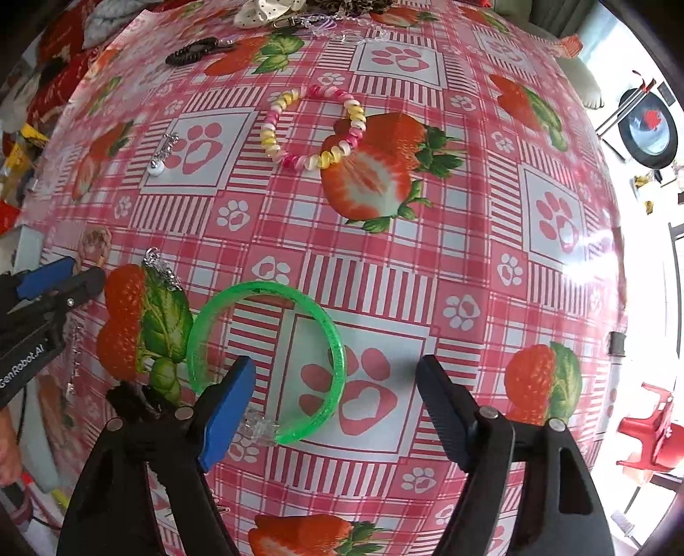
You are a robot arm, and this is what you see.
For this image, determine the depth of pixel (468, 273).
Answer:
about 12.5 cm
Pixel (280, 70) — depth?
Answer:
about 14.8 cm
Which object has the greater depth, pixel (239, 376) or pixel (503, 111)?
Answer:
pixel (503, 111)
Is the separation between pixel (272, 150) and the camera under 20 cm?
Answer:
yes
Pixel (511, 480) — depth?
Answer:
about 10.9 cm
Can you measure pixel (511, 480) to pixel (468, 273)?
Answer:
about 14.1 cm
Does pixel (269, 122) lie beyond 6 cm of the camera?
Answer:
yes
